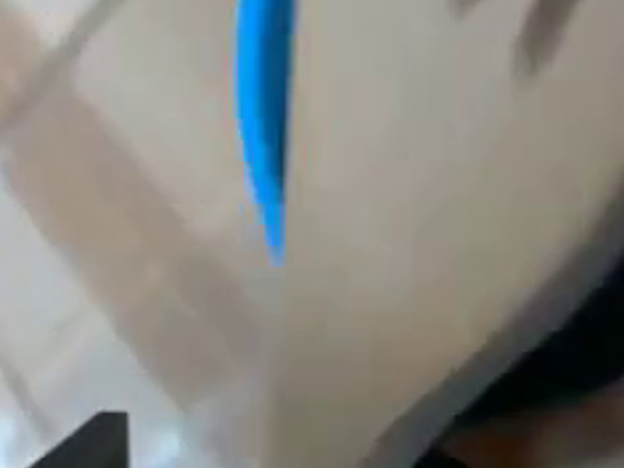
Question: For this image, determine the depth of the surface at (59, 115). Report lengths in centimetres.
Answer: 23.6 cm from the camera.

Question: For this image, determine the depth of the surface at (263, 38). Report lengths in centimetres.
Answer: 11.9 cm from the camera.

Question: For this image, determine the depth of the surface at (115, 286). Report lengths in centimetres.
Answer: 23.1 cm from the camera.

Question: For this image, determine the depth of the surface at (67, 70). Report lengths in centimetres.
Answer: 23.5 cm from the camera.

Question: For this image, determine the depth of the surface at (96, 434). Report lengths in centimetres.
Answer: 9.2 cm from the camera.

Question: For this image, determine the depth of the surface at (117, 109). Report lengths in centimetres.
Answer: 22.8 cm from the camera.

